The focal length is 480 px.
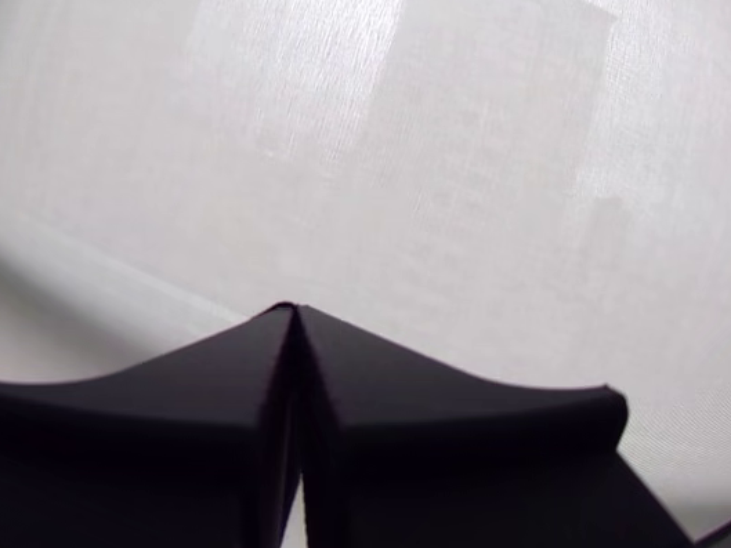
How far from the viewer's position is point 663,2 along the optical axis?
0.36 metres

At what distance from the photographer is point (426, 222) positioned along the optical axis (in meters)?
0.42

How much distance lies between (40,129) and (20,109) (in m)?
0.04

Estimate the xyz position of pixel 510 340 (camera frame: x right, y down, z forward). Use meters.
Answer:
(0.141, 0.067, 0.445)

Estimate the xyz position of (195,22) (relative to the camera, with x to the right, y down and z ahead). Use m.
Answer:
(-0.160, -0.239, 0.387)

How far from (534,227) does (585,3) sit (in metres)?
0.22

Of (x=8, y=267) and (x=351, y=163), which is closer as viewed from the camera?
(x=351, y=163)

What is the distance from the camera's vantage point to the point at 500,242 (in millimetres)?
423

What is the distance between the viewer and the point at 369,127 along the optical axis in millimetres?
405

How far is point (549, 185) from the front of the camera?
408 millimetres

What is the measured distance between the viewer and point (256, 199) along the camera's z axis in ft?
1.39

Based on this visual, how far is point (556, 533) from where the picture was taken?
36 mm

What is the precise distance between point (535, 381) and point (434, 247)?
0.582 ft

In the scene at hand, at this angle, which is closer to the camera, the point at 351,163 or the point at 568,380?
the point at 351,163

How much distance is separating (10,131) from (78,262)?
0.18 m

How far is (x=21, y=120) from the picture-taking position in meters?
0.42

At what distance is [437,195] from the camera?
416 mm

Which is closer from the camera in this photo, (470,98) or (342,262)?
(470,98)

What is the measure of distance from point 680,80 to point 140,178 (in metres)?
0.56

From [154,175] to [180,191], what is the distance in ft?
0.11

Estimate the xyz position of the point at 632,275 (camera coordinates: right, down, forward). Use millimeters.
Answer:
(269, 12, 425)
